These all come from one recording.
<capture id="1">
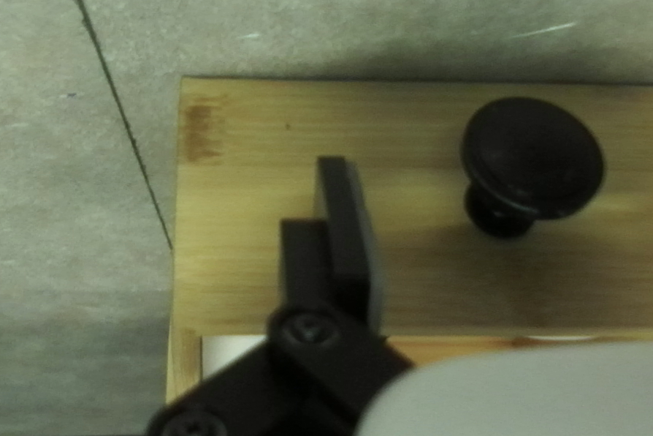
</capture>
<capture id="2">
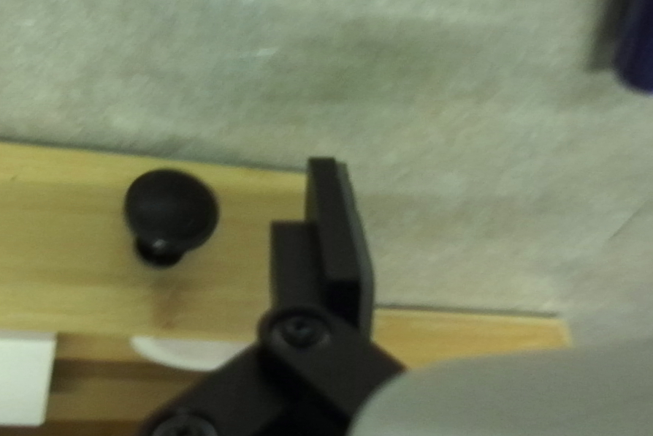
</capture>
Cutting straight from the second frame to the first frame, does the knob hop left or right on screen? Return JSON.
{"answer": "right"}

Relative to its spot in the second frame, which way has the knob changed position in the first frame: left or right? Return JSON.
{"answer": "right"}

